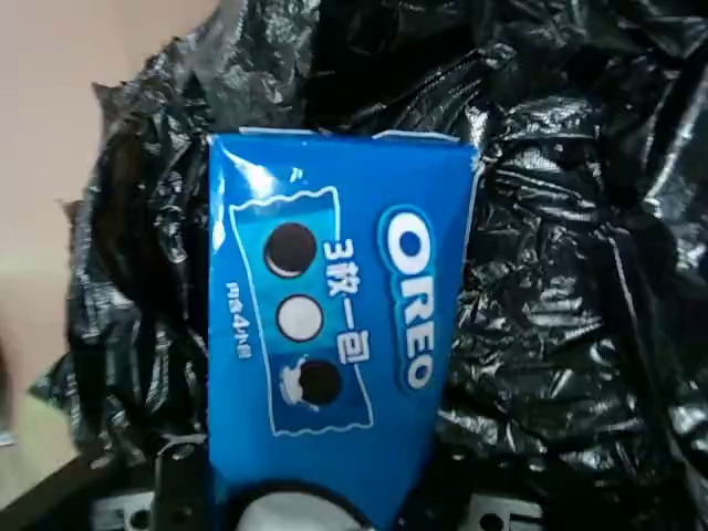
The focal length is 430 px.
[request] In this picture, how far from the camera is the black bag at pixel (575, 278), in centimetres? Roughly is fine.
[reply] About 17 centimetres.
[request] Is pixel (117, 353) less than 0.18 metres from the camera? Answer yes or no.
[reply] No.
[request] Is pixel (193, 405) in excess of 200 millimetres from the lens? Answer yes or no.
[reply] Yes.
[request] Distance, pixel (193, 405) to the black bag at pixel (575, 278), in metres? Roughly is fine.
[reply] About 0.23 metres.
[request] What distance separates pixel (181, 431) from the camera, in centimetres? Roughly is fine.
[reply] About 26 centimetres.
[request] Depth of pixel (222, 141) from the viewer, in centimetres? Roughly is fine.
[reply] About 8 centimetres.
